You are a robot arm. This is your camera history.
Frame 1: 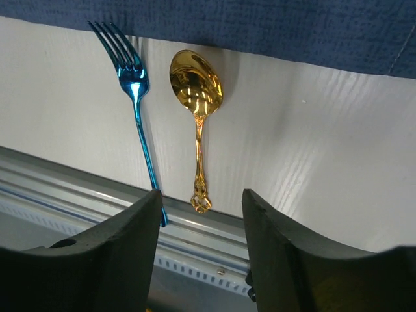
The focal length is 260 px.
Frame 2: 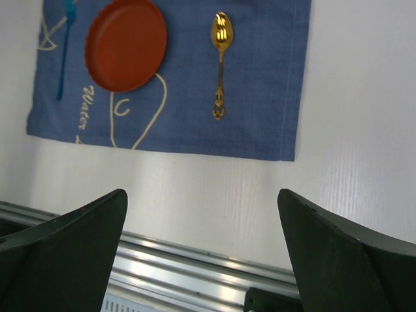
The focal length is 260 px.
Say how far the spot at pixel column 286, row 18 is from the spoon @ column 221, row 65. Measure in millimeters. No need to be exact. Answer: 118 mm
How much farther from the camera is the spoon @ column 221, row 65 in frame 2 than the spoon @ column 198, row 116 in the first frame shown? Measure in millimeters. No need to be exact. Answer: 232 mm
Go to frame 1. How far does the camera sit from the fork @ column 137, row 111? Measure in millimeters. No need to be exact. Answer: 193 mm
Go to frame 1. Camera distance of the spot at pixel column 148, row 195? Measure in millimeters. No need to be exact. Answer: 126 mm
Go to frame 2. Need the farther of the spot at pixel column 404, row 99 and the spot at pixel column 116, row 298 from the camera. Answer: the spot at pixel column 116, row 298
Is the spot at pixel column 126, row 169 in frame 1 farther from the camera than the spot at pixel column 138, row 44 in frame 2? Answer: no
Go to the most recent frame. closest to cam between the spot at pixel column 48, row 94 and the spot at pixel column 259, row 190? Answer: the spot at pixel column 259, row 190
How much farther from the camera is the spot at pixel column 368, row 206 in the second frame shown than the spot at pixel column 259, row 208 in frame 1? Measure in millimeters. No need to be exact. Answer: 229 mm
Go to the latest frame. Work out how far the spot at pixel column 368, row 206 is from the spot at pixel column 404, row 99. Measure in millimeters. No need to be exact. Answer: 148 mm
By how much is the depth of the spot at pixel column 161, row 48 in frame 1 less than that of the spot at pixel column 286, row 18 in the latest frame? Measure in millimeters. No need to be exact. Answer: 218 mm
